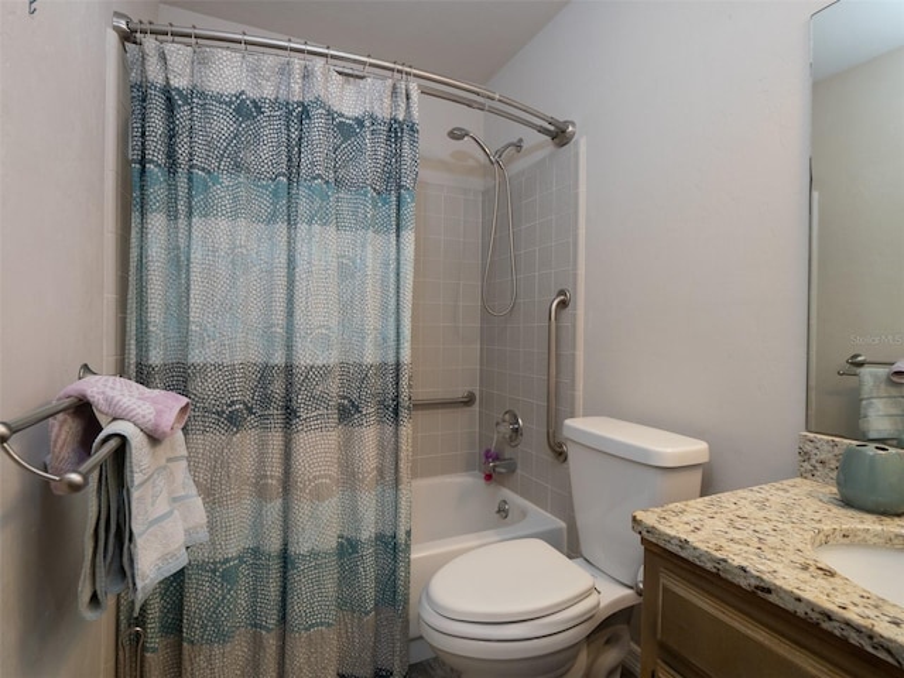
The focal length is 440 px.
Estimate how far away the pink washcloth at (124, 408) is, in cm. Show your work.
Endpoints: (49, 442), (190, 401)
True span ≈ 25.5 cm
Apparent span = √((190 - 49)² + (442 - 401)²) = 147 px
Distance from the camera = focal length · true span / apparent span = 440 · 25.5 / 147 = 76.3 cm
